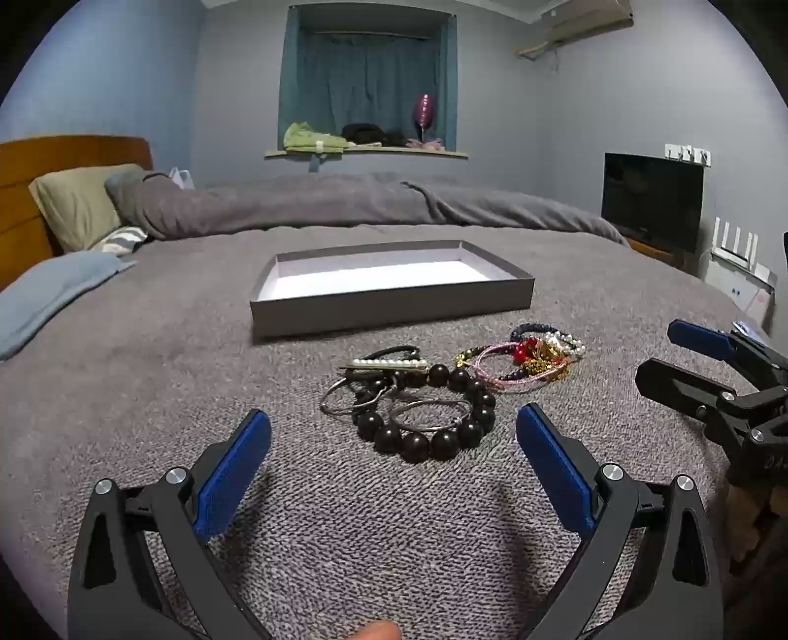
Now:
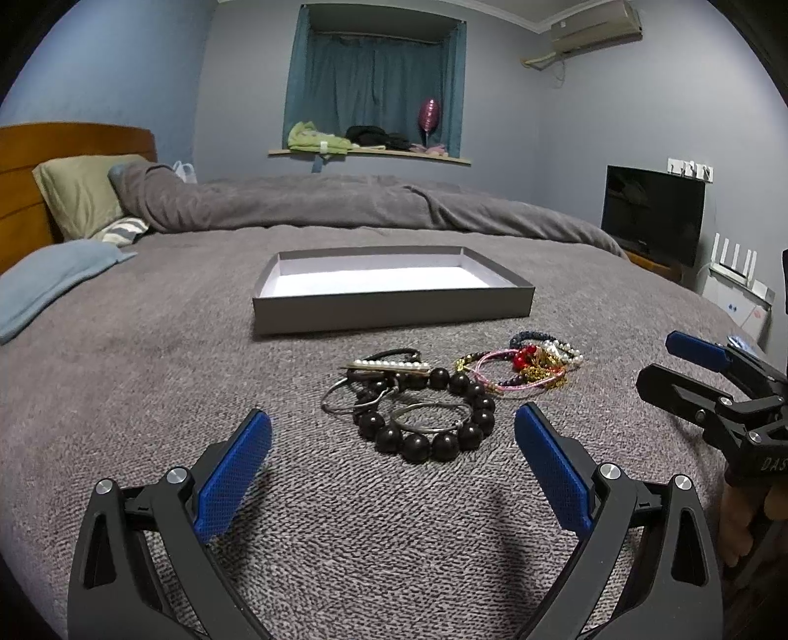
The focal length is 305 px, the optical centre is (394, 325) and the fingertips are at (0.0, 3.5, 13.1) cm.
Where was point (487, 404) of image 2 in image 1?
[487, 400]
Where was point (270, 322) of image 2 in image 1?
[269, 325]
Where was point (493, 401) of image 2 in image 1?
[493, 396]
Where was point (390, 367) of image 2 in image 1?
[389, 366]
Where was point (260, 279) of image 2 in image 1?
[258, 282]
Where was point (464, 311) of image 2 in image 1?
[464, 305]
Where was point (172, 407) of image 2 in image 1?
[173, 414]
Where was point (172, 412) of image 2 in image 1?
[173, 419]
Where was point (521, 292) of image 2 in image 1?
[521, 283]
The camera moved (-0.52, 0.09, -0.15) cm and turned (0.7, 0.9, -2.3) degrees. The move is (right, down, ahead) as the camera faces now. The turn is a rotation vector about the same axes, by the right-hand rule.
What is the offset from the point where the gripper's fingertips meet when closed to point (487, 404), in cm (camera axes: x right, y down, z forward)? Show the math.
Match in image 1: (487, 400)
Lens distortion: small
With the camera's turn undone = (487, 400) rotated by (-0.7, -0.9, 2.3) degrees = (479, 407)
Shift in x = 479 − 487 = -8 px, too small to triangulate
Estimated depth ≈ 17.2 cm
Right of the camera ≈ 5.6 cm
Down from the camera ≈ 4.7 cm
Offset = (right, down, depth) − fingertips = (5.6, 4.7, 17.2) − (0.0, 3.5, 13.1) = (5.6, 1.2, 4.1) cm
Between the fingers? no
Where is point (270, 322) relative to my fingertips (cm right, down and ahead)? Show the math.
Match in image 1: (269, 325)
Lens distortion: small
With the camera's turn undone = (269, 325) rotated by (-0.7, -0.9, 2.3) degrees = (263, 324)
Shift in x = 263 − 270 = -7 px, too small to triangulate
Estimated depth ≈ 25.5 cm
Right of the camera ≈ -11.0 cm
Down from the camera ≈ -0.2 cm
Offset = (right, down, depth) − fingertips = (-11.0, -0.2, 25.5) − (0.0, 3.5, 13.1) = (-11.0, -3.7, 12.4) cm
Between the fingers? no
